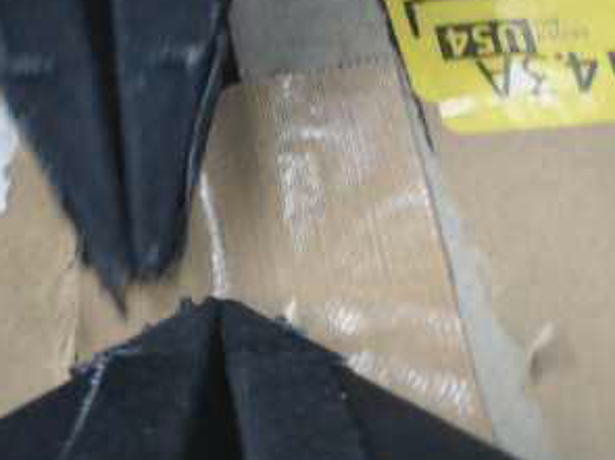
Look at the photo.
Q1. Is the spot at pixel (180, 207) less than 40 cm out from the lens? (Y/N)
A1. Y

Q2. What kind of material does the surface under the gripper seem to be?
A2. Brown cardboard

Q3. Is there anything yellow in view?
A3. Yes, there is a yellow label in the top right corner.

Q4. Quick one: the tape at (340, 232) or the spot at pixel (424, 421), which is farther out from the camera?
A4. the tape at (340, 232)

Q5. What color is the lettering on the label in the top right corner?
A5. Mostly black

